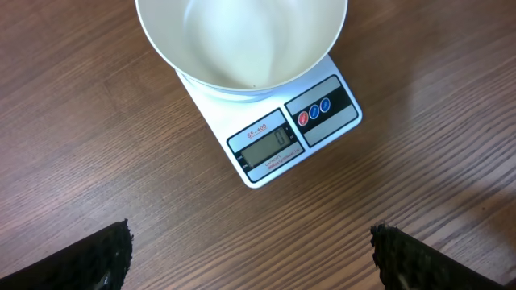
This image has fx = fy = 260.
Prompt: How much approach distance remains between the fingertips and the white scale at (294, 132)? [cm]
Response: 19.0 cm

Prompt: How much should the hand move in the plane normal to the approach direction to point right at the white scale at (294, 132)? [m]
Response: 0.039 m to the right, then 0.040 m down

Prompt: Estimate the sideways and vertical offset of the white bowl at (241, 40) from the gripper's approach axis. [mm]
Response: 17 mm to the left, then 51 mm up

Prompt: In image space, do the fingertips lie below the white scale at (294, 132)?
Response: Yes

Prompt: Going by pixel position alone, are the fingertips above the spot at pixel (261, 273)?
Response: Yes

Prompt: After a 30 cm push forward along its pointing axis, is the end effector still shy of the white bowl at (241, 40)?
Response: No

